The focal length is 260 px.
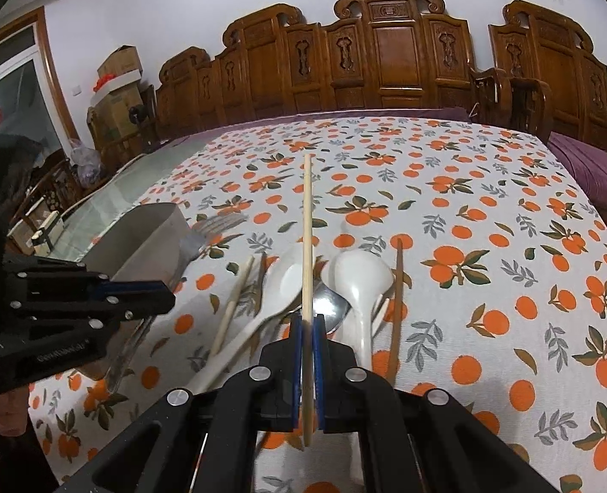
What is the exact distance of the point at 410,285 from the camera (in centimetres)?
18.5

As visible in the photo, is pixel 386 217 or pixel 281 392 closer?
pixel 281 392

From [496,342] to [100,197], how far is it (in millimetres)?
1006

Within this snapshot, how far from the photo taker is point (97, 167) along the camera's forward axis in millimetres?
1451

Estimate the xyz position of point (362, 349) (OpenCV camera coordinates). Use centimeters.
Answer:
(3.6, 6.3, 15.1)

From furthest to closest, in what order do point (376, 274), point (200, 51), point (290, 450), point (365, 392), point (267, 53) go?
point (200, 51)
point (267, 53)
point (376, 274)
point (290, 450)
point (365, 392)

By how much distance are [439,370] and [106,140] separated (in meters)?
2.344

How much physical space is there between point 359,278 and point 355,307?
0.072 ft

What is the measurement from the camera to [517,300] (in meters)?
0.147

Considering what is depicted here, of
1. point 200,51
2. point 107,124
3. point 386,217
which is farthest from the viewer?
point 107,124

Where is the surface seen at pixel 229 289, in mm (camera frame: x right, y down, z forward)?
(-66, 37, 224)

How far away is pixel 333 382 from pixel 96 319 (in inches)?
4.60

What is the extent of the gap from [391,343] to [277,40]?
1487 mm

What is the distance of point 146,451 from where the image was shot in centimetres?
4.2

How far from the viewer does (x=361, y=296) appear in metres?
0.166

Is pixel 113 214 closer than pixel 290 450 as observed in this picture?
No

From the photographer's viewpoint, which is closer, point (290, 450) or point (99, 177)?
point (290, 450)

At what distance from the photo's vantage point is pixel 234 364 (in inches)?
6.48

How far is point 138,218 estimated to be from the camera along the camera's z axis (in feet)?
1.006

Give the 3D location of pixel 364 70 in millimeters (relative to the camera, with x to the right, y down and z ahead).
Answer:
(275, -817, 992)

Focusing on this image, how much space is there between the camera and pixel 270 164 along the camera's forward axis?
430mm

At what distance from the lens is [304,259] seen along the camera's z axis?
14.7 centimetres

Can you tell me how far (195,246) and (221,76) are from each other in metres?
1.519
